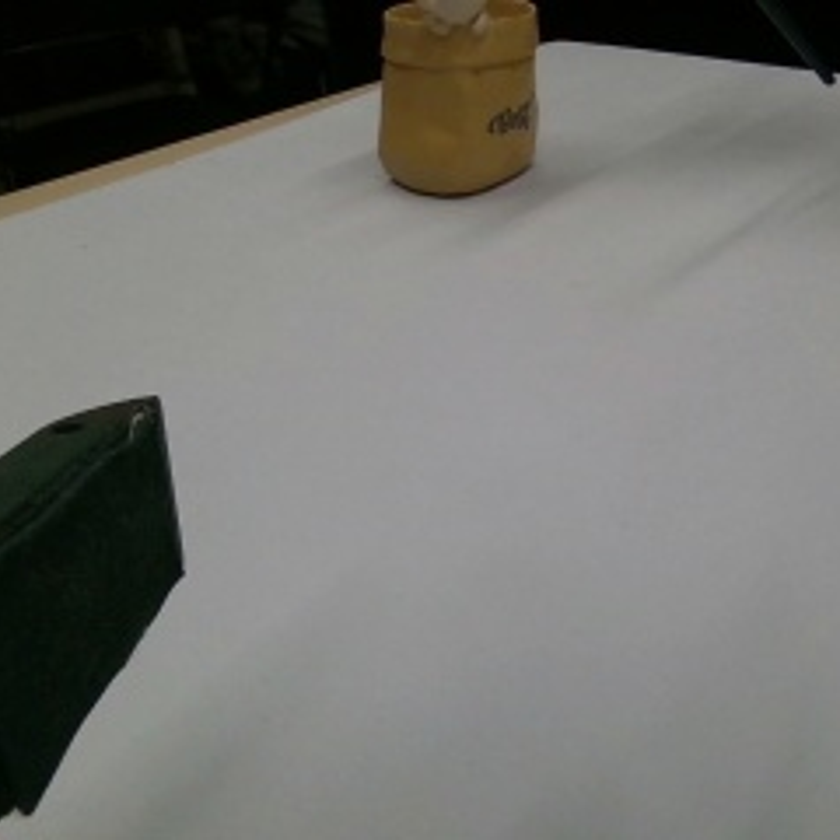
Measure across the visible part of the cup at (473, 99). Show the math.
Actual size ≈ 7.3 cm
Edge pixels: (383, 99), (533, 99)
Apparent size = 533 − 383 = 150 px
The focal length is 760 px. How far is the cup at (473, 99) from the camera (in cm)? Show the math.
Distance from the camera = focal length × actual size / apparent size = 760 × 7.3 / 150 = 37.0 cm
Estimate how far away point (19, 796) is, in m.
0.067
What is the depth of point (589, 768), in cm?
14.6
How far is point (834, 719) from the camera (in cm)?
15.3
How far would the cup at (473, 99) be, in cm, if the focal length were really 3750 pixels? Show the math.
Distance from the camera = focal length × actual size / apparent size = 3750 × 7.3 / 150 = 182.5 cm
